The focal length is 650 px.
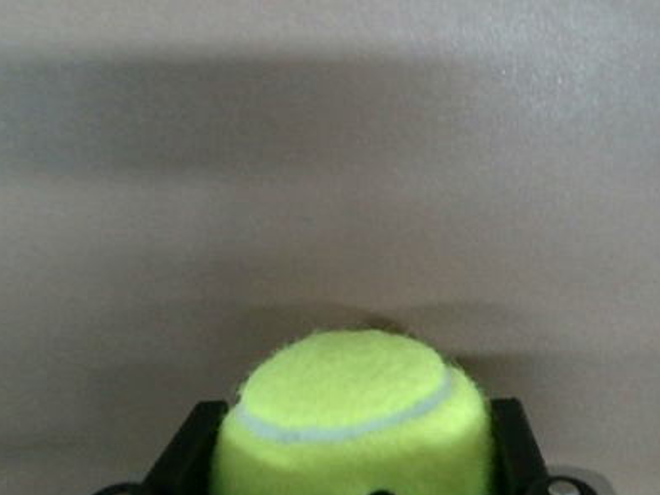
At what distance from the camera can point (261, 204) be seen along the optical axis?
166mm

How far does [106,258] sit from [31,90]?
45 millimetres

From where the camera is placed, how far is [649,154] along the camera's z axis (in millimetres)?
154

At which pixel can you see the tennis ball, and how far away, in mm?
(357, 465), 123 mm

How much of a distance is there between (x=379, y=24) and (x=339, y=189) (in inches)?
1.63

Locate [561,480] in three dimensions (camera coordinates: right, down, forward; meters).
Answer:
(0.041, 0.041, 0.116)

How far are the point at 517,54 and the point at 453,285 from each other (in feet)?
0.20

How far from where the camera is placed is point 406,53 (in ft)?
0.50

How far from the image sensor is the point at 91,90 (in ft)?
0.53

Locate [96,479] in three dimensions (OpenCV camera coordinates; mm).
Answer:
(-62, 62, 189)

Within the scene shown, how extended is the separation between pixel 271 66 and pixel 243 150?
2.2cm

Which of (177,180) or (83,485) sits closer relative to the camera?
(177,180)

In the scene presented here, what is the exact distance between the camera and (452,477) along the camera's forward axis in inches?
4.96

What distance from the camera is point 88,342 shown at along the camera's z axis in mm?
179

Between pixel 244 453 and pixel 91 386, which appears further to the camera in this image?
pixel 91 386

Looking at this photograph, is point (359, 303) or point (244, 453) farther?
point (359, 303)

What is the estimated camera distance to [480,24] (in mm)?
150

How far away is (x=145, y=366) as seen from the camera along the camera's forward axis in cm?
18.0
